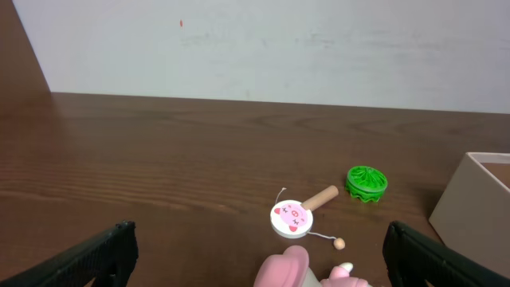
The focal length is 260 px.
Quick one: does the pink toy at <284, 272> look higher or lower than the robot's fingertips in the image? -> lower
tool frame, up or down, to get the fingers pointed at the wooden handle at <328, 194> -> down
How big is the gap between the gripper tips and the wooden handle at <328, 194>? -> about 10.2 inches
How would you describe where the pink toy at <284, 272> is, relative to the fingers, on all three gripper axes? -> right by 0.8 inches / down by 4.2 inches / forward by 2.6 inches
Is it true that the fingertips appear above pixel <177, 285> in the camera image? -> yes
